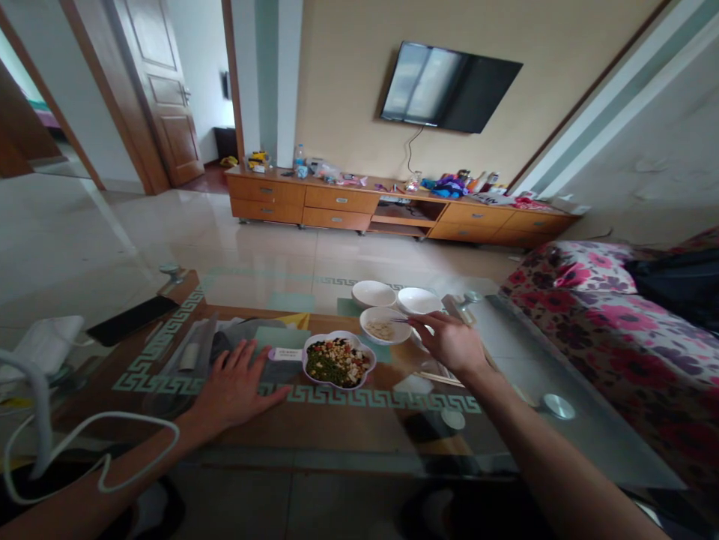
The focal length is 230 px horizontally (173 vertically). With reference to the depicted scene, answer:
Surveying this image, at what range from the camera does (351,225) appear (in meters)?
1.83

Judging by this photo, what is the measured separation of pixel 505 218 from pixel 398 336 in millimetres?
1941

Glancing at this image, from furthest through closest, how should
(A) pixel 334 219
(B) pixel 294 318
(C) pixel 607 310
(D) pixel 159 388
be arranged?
(A) pixel 334 219, (C) pixel 607 310, (B) pixel 294 318, (D) pixel 159 388

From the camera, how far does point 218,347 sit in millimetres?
627

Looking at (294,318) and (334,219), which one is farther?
(334,219)

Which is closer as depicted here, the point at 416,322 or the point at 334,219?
the point at 416,322

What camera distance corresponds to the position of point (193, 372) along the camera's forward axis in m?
0.65

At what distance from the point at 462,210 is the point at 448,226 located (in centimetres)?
17.2

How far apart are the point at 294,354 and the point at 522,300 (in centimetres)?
134.3

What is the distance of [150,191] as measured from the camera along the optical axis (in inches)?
76.69

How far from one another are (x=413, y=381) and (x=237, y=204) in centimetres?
173.7

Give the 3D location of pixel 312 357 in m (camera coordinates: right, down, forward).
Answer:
(-0.095, 0.232, 0.456)

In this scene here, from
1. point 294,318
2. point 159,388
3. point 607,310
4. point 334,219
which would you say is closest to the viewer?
point 159,388

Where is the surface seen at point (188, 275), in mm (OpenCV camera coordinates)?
(-583, 27, 723)

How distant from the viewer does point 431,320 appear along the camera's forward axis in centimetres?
42.9

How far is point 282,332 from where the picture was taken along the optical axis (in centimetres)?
50.1

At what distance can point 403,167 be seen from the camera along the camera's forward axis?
2.02m

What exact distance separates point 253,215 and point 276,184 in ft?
1.18

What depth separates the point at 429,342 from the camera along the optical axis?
0.41 m

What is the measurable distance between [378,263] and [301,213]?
0.80 metres

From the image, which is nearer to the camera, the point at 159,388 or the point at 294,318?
the point at 159,388

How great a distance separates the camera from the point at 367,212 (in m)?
1.77

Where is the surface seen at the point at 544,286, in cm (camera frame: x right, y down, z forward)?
(84.6, 10.3, 121.8)
